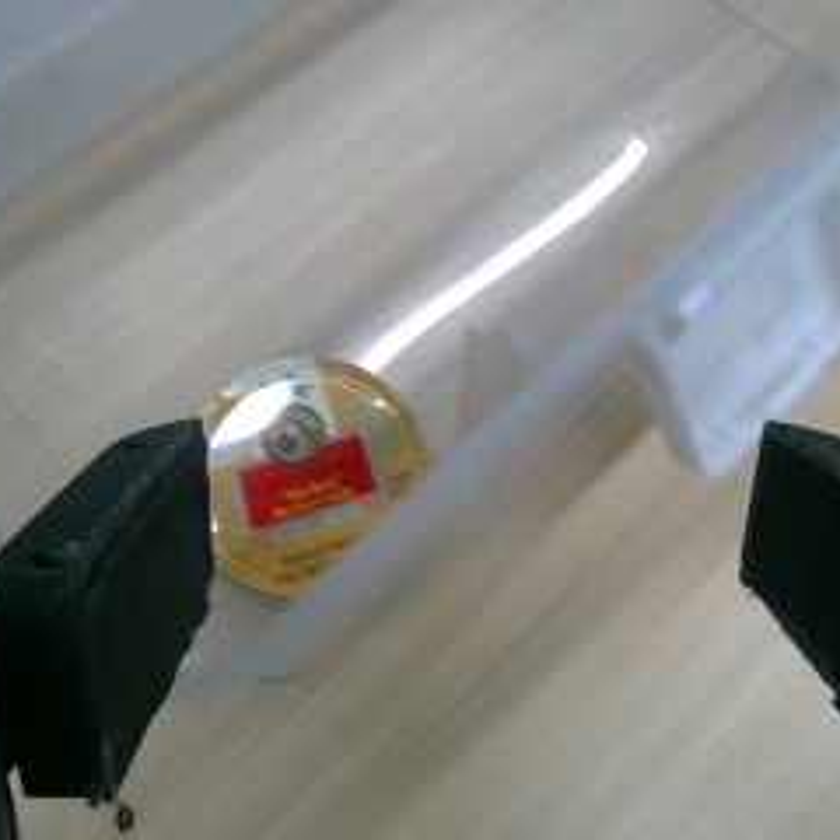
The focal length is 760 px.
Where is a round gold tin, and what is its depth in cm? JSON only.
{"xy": [316, 456], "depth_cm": 21.6}
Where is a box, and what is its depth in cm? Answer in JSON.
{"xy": [61, 204], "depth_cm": 27.7}
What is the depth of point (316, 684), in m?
0.220
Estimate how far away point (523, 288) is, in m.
0.262
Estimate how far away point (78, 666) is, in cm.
6.6
